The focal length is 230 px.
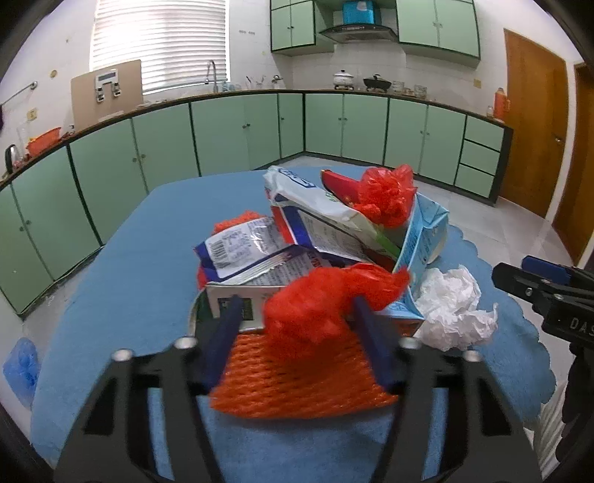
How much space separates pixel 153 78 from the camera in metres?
1.235

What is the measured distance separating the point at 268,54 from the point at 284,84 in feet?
1.632

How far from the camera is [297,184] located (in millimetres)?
190

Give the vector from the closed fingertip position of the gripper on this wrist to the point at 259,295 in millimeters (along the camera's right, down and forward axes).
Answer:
(-29, 3, 33)

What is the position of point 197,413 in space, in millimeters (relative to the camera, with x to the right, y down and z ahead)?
(-28, 46, 45)

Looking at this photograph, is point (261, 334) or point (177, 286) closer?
point (261, 334)

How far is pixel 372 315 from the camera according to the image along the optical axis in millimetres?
94

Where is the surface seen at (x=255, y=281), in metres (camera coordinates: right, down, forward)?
(-0.036, 0.031, 0.185)

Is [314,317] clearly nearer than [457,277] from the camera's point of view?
Yes

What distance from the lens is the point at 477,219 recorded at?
1.333 metres

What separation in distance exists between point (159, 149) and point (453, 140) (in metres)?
2.289

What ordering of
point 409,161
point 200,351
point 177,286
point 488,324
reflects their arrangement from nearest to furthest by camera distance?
point 200,351 → point 488,324 → point 177,286 → point 409,161

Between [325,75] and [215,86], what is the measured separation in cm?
144.8

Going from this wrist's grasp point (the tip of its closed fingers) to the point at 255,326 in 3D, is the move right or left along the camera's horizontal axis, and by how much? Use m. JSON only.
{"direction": "left", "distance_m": 0.032}

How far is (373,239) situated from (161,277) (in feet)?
0.746

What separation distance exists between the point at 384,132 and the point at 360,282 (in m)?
2.198

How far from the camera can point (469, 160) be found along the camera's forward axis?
4.906 feet

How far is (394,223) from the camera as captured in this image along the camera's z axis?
17.9 centimetres

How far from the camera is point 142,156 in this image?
1105 millimetres

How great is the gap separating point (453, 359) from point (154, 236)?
36.3cm

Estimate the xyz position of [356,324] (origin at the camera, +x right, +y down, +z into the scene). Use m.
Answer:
(0.027, 0.038, 0.101)

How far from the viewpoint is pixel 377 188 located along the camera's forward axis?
7.41 inches

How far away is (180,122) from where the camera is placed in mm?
1226

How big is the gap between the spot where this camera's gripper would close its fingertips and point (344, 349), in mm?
41

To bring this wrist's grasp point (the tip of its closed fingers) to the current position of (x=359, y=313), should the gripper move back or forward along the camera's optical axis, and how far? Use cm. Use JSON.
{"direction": "back", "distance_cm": 3.1}

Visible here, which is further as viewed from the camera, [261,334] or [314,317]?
[261,334]

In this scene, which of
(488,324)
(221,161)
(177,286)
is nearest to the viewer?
(488,324)
